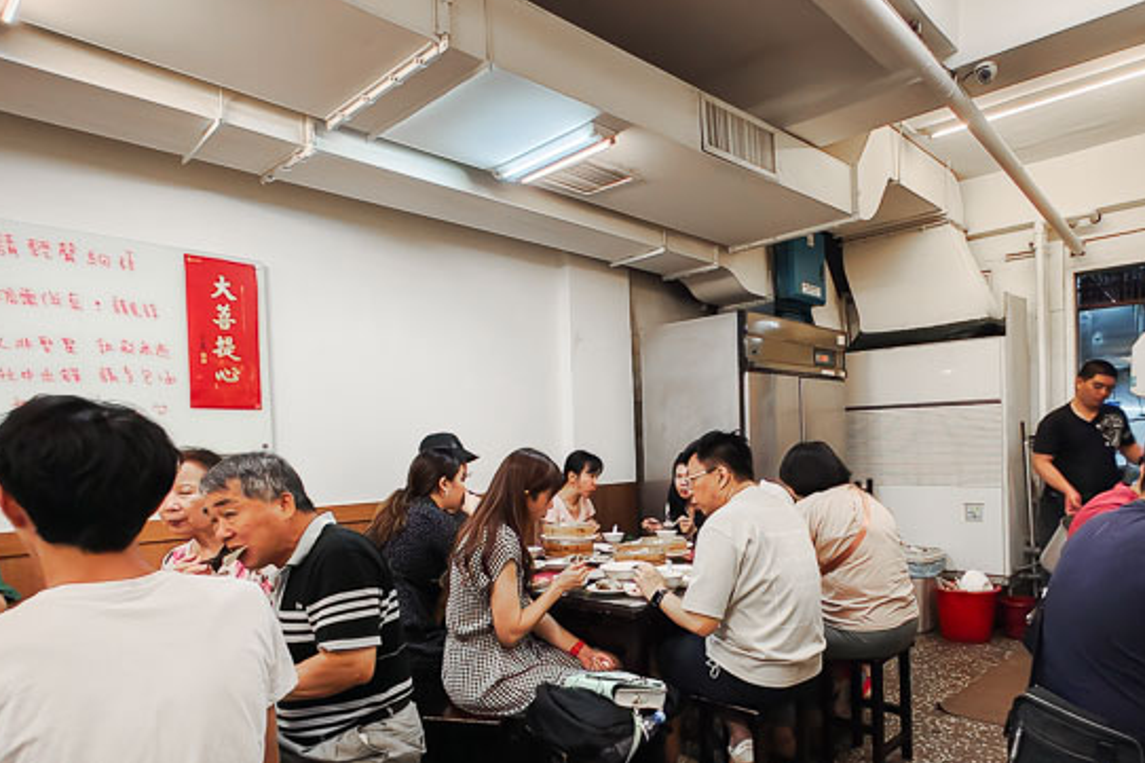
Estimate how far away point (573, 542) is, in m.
3.48
